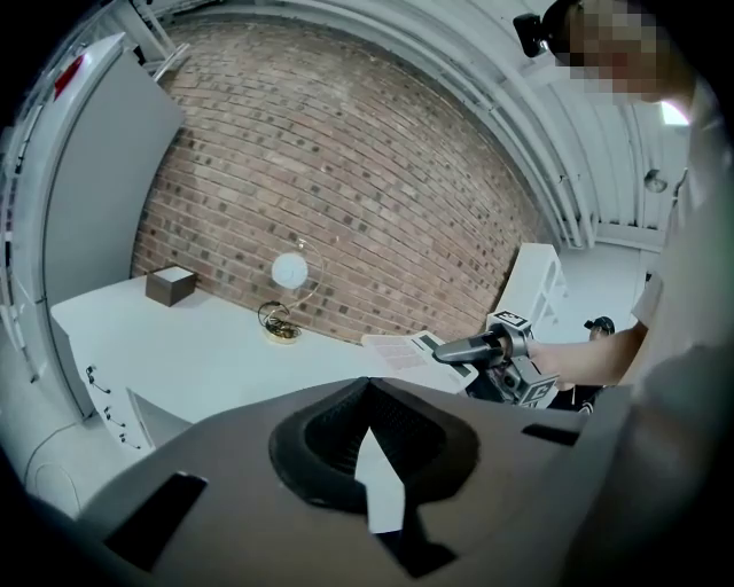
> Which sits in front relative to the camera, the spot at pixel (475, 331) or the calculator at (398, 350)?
The calculator at (398, 350).
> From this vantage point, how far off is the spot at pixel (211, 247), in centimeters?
Approximately 61.6 cm.
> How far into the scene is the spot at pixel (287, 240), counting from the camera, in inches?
Approximately 28.3 in.
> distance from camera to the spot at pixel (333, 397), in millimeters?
Approximately 80 mm.
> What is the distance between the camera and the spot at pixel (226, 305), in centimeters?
Approximately 65.9 cm.
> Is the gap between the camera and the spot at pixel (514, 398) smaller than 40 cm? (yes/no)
Yes.
